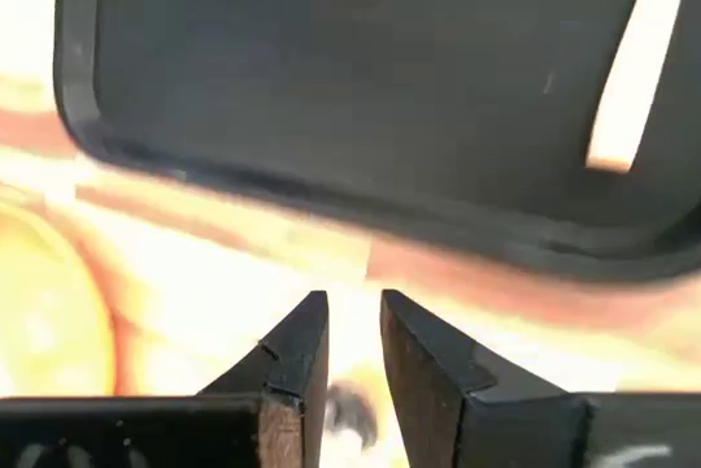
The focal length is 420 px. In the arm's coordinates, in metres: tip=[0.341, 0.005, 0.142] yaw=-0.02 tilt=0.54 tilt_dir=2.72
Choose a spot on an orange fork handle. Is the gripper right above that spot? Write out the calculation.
Orange fork handle: at (628, 90)
Going straight down, the gripper lands at: (458, 235)
Error right in the picture ≈ 0.071 m
Error up in the picture ≈ 0.072 m
Picture right, in the arm's axes = (cos(yaw), sin(yaw)) = (cos(-0.02), sin(-0.02)) = (1.000, -0.020)
Picture up, in the arm's axes = (-sin(yaw), cos(yaw)) = (0.020, 1.000)
Move = error right × picture right + error up × picture up = 0.071 × (1.000, -0.020) + 0.072 × (0.020, 1.000) = (0.072, 0.071) m
New position = tip + move = (0.341, 0.005) + (0.072, 0.071) = (0.413, 0.076) m
Distance to move = √(0.072² + 0.071²) = 0.101 m
Lined up (within 0.02 m)? 0.101 ≥ 0.02, so no
